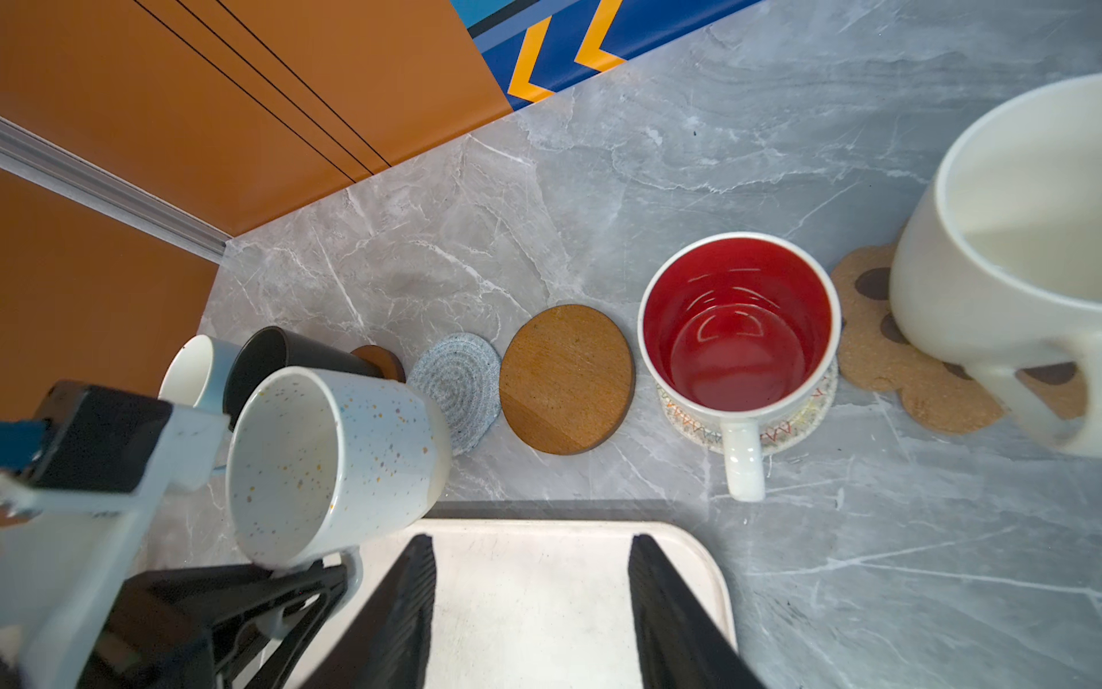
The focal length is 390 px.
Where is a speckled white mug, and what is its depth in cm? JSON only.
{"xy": [342, 443], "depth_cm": 17.5}
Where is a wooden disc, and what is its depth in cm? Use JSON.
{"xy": [568, 369], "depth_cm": 29.2}
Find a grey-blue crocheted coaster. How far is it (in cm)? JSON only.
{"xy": [457, 371], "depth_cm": 34.6}
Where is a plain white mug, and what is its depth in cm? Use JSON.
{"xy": [996, 268], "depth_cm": 12.5}
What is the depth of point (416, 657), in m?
0.08
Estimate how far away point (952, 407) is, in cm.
19.5
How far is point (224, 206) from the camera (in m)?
0.64
